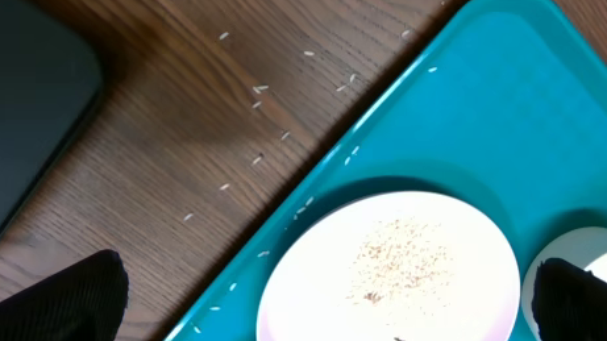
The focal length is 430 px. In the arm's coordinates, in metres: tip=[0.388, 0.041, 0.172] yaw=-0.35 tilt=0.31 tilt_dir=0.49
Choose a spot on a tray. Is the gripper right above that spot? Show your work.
Tray: at (507, 127)
Where the gripper would land: (269, 115)
Offset right in the picture ~ 0.163 m
Offset up in the picture ~ -0.013 m
Picture right, in the arm's axes = (cos(yaw), sin(yaw)) = (cos(-0.35), sin(-0.35)) = (0.939, -0.343)
Picture up, in the arm's axes = (-sin(yaw), cos(yaw)) = (0.343, 0.939)
Move = offset right * picture right + offset up * picture up = 0.163 * (0.939, -0.343) + (-0.013) * (0.343, 0.939) = (0.149, -0.068) m
Target = tip + move = (0.388, 0.041) + (0.149, -0.068) = (0.537, -0.027) m
Length of the move = sqrt(0.149**2 + (-0.068)**2) = 0.164 m
Lined up (within 0.02 m)? 0.164 >= 0.02, so no
